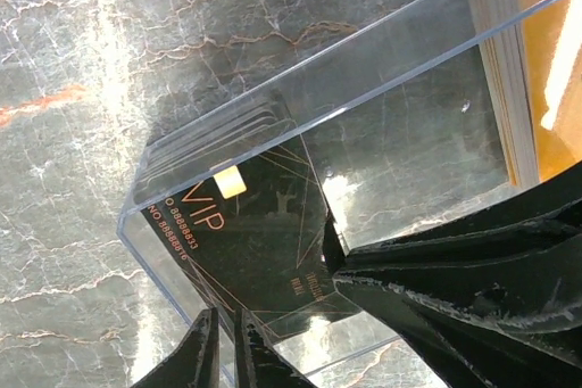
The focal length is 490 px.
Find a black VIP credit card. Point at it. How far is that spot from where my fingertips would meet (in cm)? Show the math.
Where the fingertips would meet: at (226, 321), depth: about 14.9 cm
Black VIP credit card: at (240, 226), depth: about 17.8 cm
Forward = object depth - fingertip depth = 17.8 - 14.9 = 2.9 cm
Right of the fingertips: about 0.5 cm
Down from the fingertips: about -3.0 cm
Straight-line distance = sqrt(forward^2 + right^2 + down^2) = sqrt(2.9^2 + 0.5^2 + (-3.0)^2) = 4.2 cm
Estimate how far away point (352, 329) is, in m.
0.262
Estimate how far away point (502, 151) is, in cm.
21.1
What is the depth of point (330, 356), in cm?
27.3
